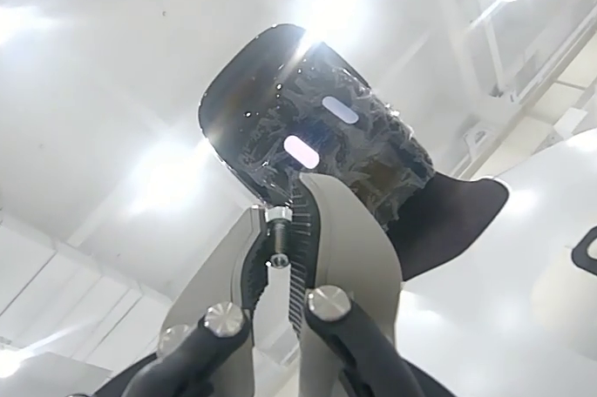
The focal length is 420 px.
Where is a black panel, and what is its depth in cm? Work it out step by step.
Position in the image: (306, 121)
Opposite edges: (232, 60), (393, 221)
Apparent span = √((393 − 232)² + (221 − 60)²) = 228 px
Physical span ≈ 20.5 cm
Distance from the camera = focal length × physical span ÷ apparent span = 420 × 20.5 ÷ 228 = 37.8 cm
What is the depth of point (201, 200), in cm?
401.3
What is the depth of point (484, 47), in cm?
443.5
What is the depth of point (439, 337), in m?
0.27
